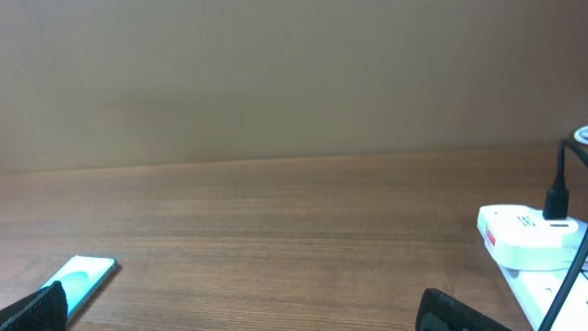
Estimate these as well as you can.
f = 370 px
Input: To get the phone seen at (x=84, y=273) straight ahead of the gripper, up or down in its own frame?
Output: down
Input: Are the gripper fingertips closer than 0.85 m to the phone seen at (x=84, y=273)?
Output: yep
